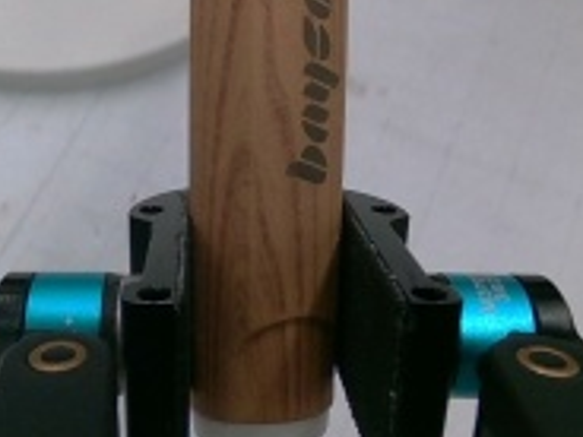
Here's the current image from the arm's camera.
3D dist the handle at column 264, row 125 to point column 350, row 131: 182 mm
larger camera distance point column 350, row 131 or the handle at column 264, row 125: point column 350, row 131
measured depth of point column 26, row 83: 244 mm
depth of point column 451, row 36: 284 mm
